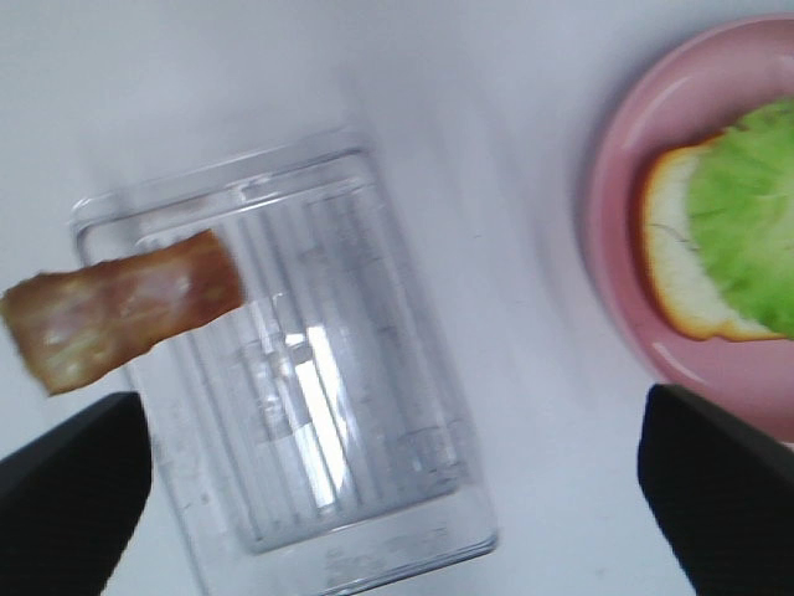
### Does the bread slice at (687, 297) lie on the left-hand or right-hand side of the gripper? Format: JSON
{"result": "right"}

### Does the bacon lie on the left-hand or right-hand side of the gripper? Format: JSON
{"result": "left"}

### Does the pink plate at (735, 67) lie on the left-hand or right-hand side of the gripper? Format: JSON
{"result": "right"}

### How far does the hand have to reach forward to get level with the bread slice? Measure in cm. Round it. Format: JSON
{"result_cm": 17}

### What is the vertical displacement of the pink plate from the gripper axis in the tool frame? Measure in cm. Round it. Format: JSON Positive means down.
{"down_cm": -6}

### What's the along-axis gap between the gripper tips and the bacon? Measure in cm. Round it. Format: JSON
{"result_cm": 12}

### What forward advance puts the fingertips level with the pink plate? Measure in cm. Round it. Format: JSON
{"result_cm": 22}

